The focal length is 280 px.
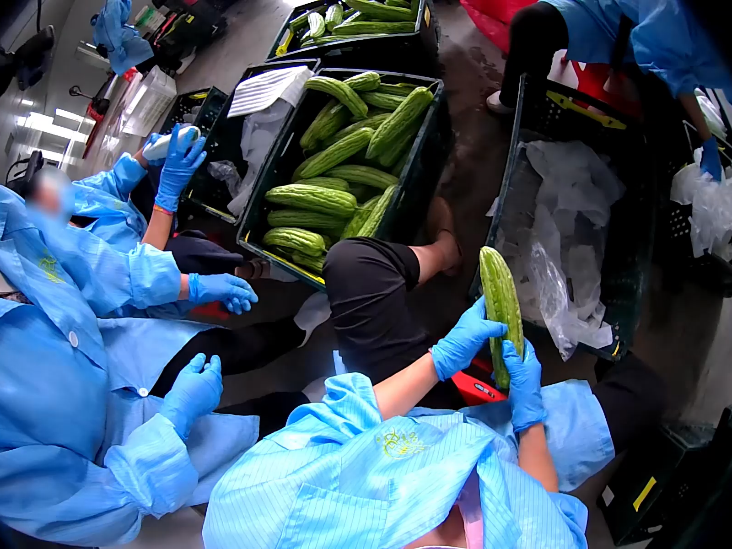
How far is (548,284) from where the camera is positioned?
0.480 metres

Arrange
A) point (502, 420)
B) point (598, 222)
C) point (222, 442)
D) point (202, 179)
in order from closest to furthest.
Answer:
1. point (502, 420)
2. point (222, 442)
3. point (598, 222)
4. point (202, 179)

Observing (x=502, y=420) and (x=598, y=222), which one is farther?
(x=598, y=222)

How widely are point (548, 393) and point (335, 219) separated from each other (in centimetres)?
63.9

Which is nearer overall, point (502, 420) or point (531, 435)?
point (531, 435)

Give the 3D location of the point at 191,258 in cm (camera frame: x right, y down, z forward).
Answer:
(-43.1, -4.1, 60.4)

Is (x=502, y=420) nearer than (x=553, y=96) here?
Yes

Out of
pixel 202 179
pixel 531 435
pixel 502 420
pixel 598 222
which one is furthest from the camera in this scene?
pixel 202 179

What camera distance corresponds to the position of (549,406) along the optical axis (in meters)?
0.398

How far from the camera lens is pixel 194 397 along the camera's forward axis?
325mm

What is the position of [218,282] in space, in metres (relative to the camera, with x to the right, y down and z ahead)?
(-0.301, 0.015, 0.522)

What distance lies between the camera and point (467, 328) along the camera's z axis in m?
0.412

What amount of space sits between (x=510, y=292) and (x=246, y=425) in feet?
2.117

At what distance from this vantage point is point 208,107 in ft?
3.173

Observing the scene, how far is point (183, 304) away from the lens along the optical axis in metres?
0.746

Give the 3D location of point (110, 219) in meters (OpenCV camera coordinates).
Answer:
(-0.724, -0.161, 0.544)

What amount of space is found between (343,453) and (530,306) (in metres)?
0.607

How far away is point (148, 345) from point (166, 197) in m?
0.339

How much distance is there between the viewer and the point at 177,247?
566mm

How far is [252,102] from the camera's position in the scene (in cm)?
78.4

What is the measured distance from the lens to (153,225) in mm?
518

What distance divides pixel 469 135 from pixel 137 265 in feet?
3.310

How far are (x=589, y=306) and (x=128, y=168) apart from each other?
142.1cm
